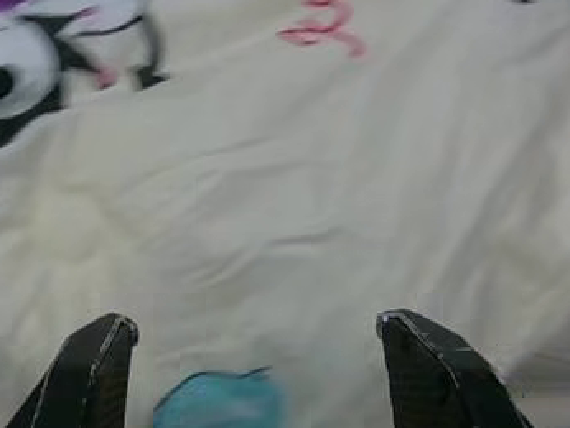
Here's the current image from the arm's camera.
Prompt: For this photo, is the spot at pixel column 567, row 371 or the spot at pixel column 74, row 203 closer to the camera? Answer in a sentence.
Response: That would be the spot at pixel column 74, row 203.

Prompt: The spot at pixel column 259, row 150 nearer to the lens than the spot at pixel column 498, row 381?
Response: Nope.

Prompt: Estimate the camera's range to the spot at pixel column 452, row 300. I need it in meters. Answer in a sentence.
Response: The depth is 0.343 metres.

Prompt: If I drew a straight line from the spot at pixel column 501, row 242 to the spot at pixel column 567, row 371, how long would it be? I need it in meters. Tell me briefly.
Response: 0.093 metres

